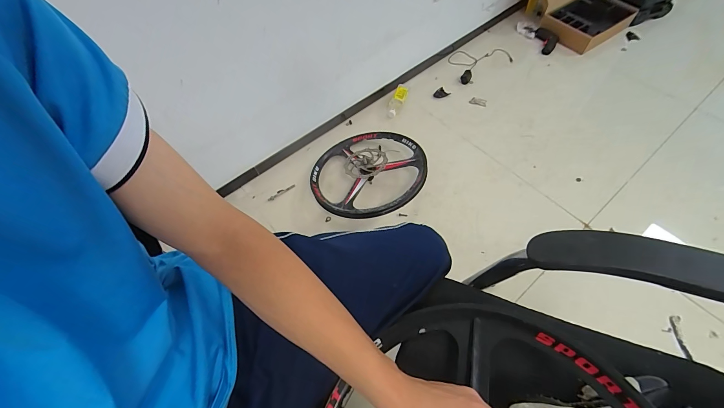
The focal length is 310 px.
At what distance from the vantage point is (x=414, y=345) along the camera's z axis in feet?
1.48

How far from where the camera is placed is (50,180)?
7.75 inches

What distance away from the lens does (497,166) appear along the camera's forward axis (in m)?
1.17

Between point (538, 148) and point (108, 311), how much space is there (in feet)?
4.42

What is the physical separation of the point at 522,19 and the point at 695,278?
5.824ft

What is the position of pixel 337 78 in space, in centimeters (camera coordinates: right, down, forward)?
(-10.5, -54.5, 135.0)

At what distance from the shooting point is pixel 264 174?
116.4cm

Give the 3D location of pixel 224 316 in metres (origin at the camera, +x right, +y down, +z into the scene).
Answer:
(-0.179, 0.146, 0.402)

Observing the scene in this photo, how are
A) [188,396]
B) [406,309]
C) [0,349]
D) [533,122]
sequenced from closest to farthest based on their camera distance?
1. [0,349]
2. [188,396]
3. [406,309]
4. [533,122]

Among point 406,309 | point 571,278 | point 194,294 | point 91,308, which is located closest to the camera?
point 91,308

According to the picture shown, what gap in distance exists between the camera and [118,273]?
256mm

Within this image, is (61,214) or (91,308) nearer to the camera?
(61,214)

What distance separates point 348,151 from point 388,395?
0.98m

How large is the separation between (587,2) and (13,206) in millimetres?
2065

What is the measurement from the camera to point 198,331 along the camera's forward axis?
372 millimetres

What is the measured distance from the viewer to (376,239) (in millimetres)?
491

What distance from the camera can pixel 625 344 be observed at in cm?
45.3

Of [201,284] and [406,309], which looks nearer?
[201,284]

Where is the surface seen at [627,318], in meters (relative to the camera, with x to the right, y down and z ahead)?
(0.757, 0.326, 0.883)

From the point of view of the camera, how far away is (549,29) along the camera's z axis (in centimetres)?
145.9

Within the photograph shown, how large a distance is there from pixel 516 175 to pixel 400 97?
0.56m

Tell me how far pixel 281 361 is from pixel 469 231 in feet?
2.47

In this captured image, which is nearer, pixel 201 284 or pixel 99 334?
pixel 99 334
